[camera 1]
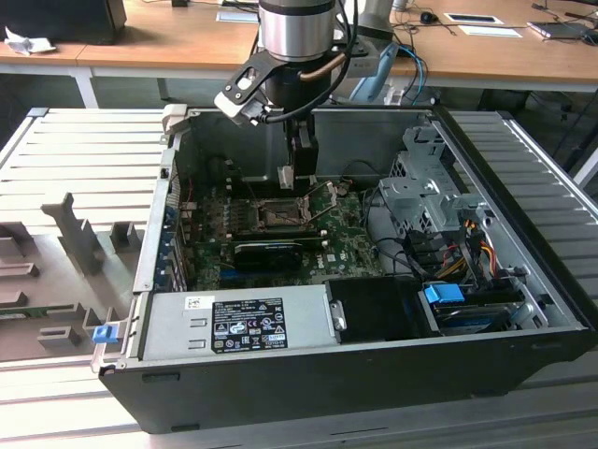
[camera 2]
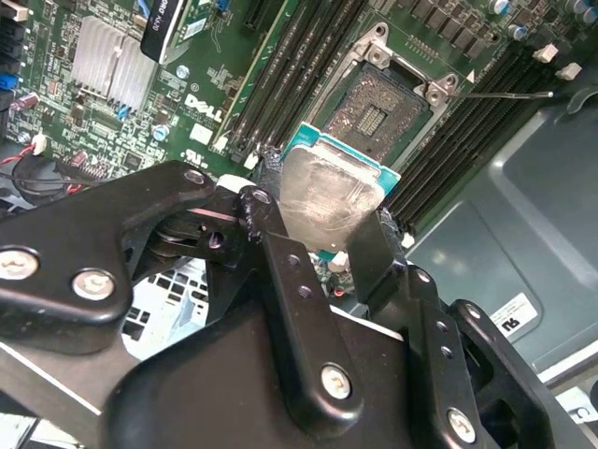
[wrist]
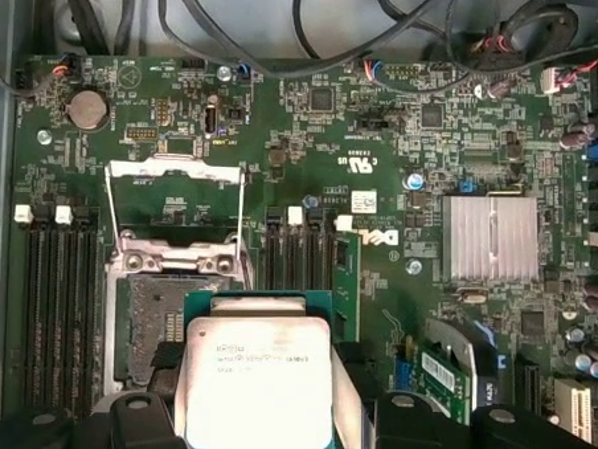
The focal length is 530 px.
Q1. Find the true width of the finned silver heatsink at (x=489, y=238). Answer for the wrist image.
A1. about 46 mm

